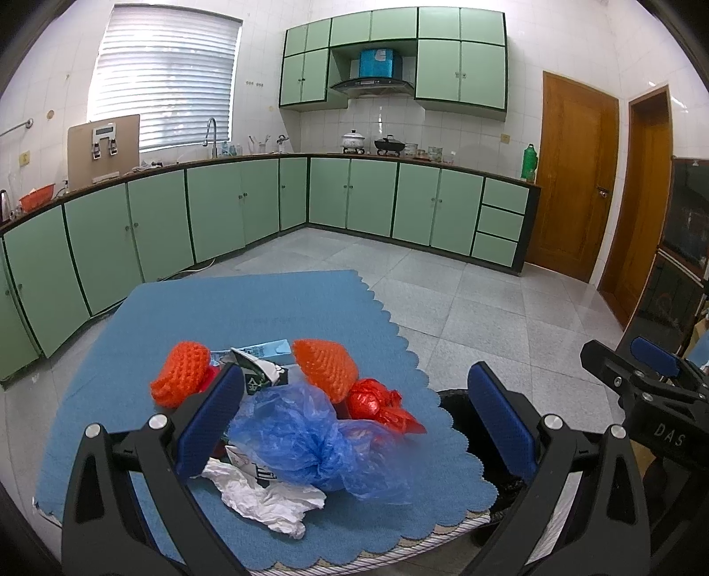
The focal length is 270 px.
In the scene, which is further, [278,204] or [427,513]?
[278,204]

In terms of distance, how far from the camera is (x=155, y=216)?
1.296 metres

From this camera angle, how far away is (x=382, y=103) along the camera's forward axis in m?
2.402

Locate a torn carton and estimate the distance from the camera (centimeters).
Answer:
[257, 369], 22.0 centimeters

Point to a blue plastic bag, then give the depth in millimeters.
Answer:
[310, 443], 180 millimeters

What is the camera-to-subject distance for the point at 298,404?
198mm

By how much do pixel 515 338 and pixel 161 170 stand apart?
2.275 meters

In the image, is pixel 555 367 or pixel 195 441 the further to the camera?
pixel 555 367

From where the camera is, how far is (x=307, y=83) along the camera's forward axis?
2211 mm

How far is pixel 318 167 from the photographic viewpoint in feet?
8.076

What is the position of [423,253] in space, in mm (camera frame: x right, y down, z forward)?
(579, -319, 2301)

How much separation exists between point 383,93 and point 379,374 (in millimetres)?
2888

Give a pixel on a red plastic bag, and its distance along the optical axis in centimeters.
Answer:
(380, 405), 27.0 centimeters

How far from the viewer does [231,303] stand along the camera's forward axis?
0.483 meters

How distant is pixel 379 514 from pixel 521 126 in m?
2.902

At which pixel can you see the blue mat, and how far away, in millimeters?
(249, 309), 468 millimeters

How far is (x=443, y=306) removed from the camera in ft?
5.032

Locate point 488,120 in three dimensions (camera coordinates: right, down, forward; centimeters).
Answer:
(126.1, -163.8, 202.1)

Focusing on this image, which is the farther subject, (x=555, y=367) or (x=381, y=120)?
(x=381, y=120)

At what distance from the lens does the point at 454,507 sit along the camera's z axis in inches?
7.44

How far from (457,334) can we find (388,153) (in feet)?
6.171
